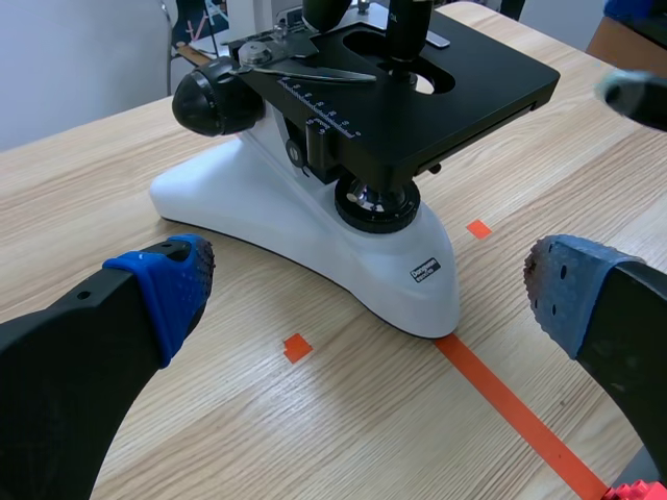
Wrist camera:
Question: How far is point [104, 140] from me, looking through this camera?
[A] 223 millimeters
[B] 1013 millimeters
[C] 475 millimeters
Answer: [C]

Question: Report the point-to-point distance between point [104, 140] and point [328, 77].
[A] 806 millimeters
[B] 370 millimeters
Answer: [B]

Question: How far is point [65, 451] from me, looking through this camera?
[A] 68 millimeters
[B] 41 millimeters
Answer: [A]

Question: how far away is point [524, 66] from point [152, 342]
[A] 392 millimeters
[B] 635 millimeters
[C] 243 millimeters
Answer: [C]

